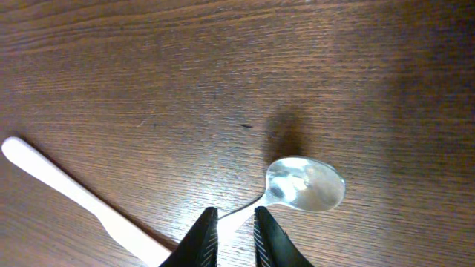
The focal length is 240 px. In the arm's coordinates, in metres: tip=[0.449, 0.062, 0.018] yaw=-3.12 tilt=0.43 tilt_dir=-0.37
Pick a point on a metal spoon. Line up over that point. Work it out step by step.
Metal spoon: at (306, 184)
Where the gripper would land: (254, 192)
Offset right in the image ≈ 0.023 m
Offset up in the image ≈ 0.012 m
Image right, in the arm's axes = (cos(yaw), sin(yaw)) = (cos(-3.12), sin(-3.12)) = (-1.000, -0.022)
Image up, in the arm's axes = (-sin(yaw), cos(yaw)) = (0.022, -1.000)
Move = offset right * image right + offset up * image up = 0.023 * (-1.000, -0.022) + 0.012 * (0.022, -1.000) = (-0.023, -0.013) m
Target = tip + move = (0.449, 0.062) + (-0.023, -0.013) = (0.426, 0.049) m
Length of the move = sqrt((-0.023)^2 + (-0.013)^2) = 0.026 m
Lined up before the move (within 0.02 m)? 0.026 >= 0.02, so no
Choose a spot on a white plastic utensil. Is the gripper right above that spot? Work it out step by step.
White plastic utensil: at (74, 193)
Where the gripper would land: (254, 192)
Offset right in the image ≈ -0.132 m
Offset up in the image ≈ -0.031 m
Image right, in the arm's axes = (cos(yaw), sin(yaw)) = (cos(-3.12), sin(-3.12)) = (-1.000, -0.022)
Image up, in the arm's axes = (-sin(yaw), cos(yaw)) = (0.022, -1.000)
Move = offset right * image right + offset up * image up = -0.132 * (-1.000, -0.022) + (-0.031) * (0.022, -1.000) = (0.131, 0.034) m
Target = tip + move = (0.449, 0.062) + (0.131, 0.034) = (0.580, 0.096) m
Length of the move = sqrt(0.131^2 + 0.034^2) = 0.135 m
Lined up (within 0.02 m)? 0.135 >= 0.02, so no
